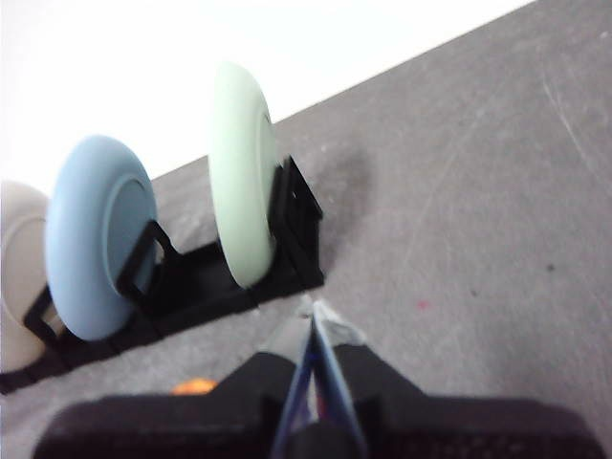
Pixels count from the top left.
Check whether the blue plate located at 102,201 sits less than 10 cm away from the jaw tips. No.
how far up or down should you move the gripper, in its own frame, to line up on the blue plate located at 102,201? Down by 4.0 cm.
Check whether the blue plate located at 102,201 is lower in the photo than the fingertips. No.
